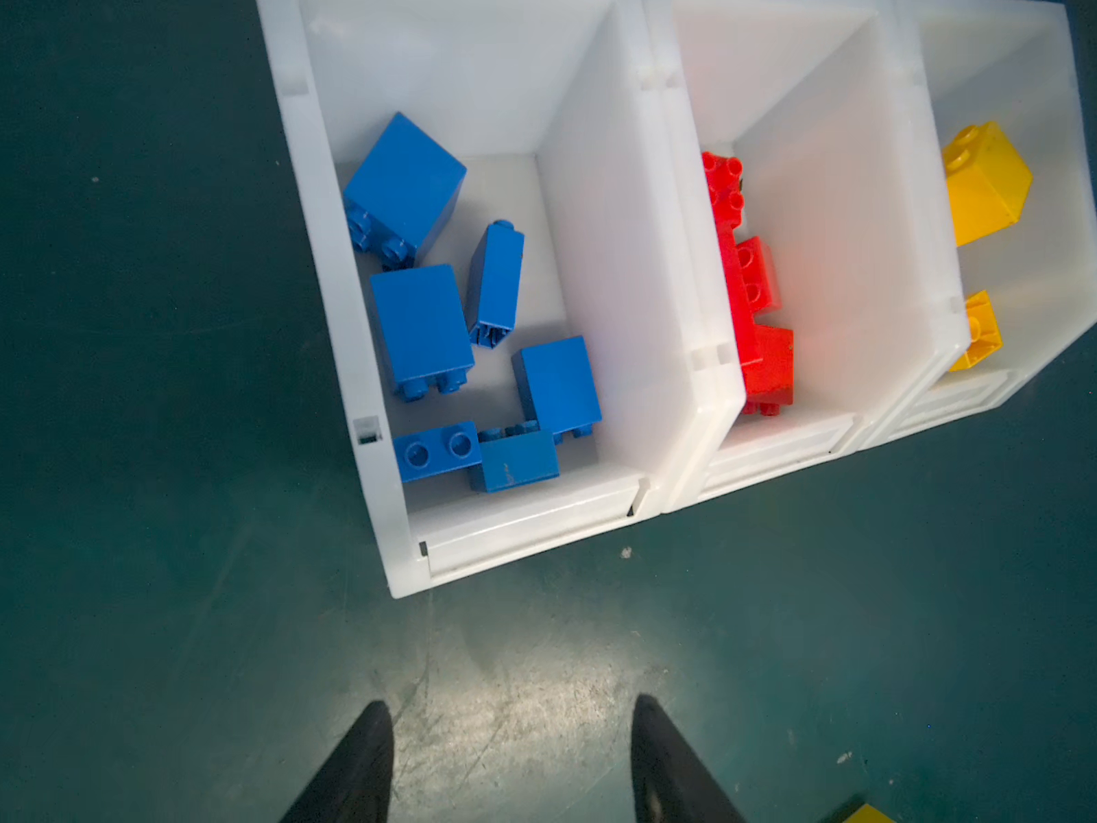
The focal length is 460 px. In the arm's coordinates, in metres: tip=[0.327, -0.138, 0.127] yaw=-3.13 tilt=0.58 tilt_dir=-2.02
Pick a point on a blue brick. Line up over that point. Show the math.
Blue brick: at (552, 370)
Going straight down, the gripper lands at: (432, 577)
Offset right in the image ≈ 0.051 m
Offset up in the image ≈ 0.086 m
Image right, in the arm's axes = (cos(yaw), sin(yaw)) = (cos(-3.13), sin(-3.13)) = (-1.000, -0.012)
Image up, in the arm's axes = (-sin(yaw), cos(yaw)) = (0.012, -1.000)
Move = offset right * image right + offset up * image up = 0.051 * (-1.000, -0.012) + 0.086 * (0.012, -1.000) = (-0.050, -0.087) m
Target = tip + move = (0.327, -0.138) + (-0.050, -0.087) = (0.277, -0.225) m
Distance to move = sqrt((-0.050)^2 + (-0.087)^2) = 0.100 m
Already lined up (within 0.02 m)? 0.100 >= 0.02, so no
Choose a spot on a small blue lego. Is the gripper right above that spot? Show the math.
Small blue lego: at (402, 193)
Going straight down, the gripper lands at: (432, 577)
Offset right in the image ≈ -0.016 m
Offset up in the image ≈ 0.143 m
Image right, in the arm's axes = (cos(yaw), sin(yaw)) = (cos(-3.13), sin(-3.13)) = (-1.000, -0.012)
Image up, in the arm's axes = (-sin(yaw), cos(yaw)) = (0.012, -1.000)
Move = offset right * image right + offset up * image up = -0.016 * (-1.000, -0.012) + 0.143 * (0.012, -1.000) = (0.018, -0.143) m
Target = tip + move = (0.327, -0.138) + (0.018, -0.143) = (0.345, -0.281) m
Distance to move = sqrt(0.018^2 + (-0.143)^2) = 0.144 m
Lined up (within 0.02 m)? 0.144 >= 0.02, so no
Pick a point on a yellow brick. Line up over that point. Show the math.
Yellow brick: at (986, 169)
Going straight down, the gripper lands at: (432, 577)
Offset right in the image ≈ 0.258 m
Offset up in the image ≈ 0.180 m
Image right, in the arm's axes = (cos(yaw), sin(yaw)) = (cos(-3.13), sin(-3.13)) = (-1.000, -0.012)
Image up, in the arm's axes = (-sin(yaw), cos(yaw)) = (0.012, -1.000)
Move = offset right * image right + offset up * image up = 0.258 * (-1.000, -0.012) + 0.180 * (0.012, -1.000) = (-0.256, -0.183) m
Target = tip + move = (0.327, -0.138) + (-0.256, -0.183) = (0.071, -0.321) m
Distance to move = sqrt((-0.256)^2 + (-0.183)^2) = 0.315 m
Already lined up (within 0.02 m)? 0.315 >= 0.02, so no
